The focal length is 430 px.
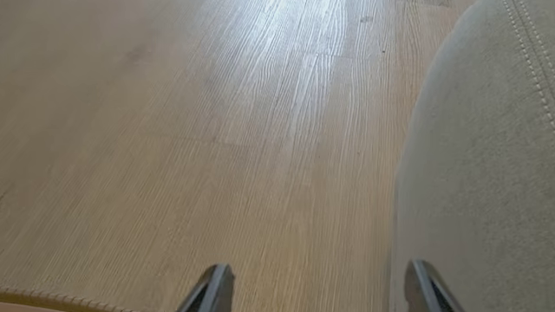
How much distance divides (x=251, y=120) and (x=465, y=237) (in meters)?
0.514

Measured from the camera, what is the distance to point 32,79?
79.8cm

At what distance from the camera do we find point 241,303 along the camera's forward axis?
0.483 metres

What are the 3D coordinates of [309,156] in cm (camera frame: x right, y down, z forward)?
(4.9, 0.2, 66.1)

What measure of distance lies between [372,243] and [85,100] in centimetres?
52.7

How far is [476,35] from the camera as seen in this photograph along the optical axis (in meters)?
0.316

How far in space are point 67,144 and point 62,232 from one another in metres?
0.170

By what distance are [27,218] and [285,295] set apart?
349mm

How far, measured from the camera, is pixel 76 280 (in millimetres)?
504

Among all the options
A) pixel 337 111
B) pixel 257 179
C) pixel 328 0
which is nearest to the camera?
pixel 257 179

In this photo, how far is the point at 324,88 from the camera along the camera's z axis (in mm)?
787

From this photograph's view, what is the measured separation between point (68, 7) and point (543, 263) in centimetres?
105.9

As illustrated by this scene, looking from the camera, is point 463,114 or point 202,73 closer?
point 463,114

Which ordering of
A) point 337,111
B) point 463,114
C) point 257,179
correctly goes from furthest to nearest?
point 337,111, point 257,179, point 463,114

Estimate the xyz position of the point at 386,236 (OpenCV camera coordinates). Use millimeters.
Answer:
(145, 107, 556)

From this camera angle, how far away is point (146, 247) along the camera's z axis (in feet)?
1.759

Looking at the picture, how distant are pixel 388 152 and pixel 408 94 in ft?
0.536

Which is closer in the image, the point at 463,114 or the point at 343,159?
the point at 463,114

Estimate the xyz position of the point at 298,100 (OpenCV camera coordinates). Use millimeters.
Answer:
(38, -94, 758)

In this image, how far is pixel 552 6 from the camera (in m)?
0.265

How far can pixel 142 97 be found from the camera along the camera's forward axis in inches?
29.80

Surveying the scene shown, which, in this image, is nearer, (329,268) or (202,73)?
(329,268)

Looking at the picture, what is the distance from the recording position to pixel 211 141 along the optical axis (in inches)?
26.71
